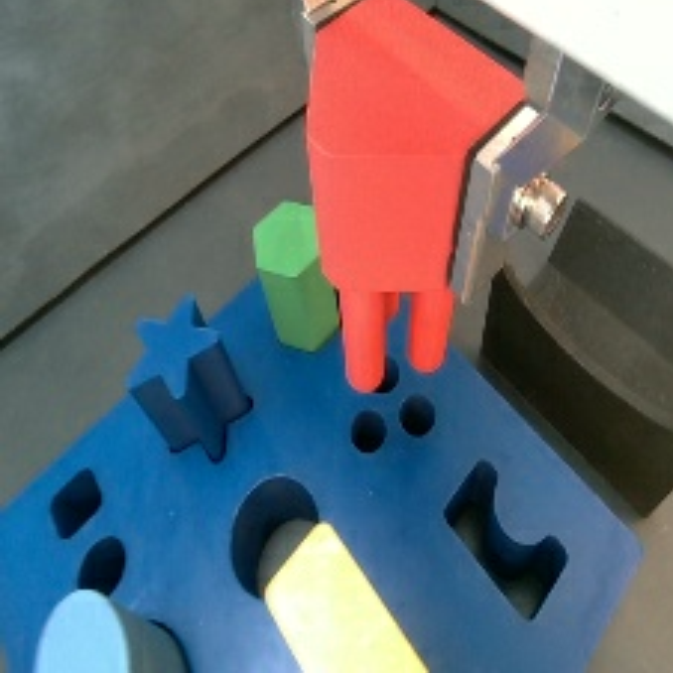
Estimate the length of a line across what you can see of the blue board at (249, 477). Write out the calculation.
Physical size ≈ 27.2 cm
Edges: (40, 477), (576, 477)
Apparent size = 576 − 40 = 536 px
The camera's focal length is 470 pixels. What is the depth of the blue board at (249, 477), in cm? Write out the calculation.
Distance from the camera = focal length × physical size / apparent size = 470 × 27.2 / 536 = 23.9 cm
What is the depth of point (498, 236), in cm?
12.2
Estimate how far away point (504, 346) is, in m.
0.291
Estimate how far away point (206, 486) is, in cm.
23.3
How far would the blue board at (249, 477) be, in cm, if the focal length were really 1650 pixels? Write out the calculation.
Distance from the camera = focal length × physical size / apparent size = 1650 × 27.2 / 536 = 83.7 cm
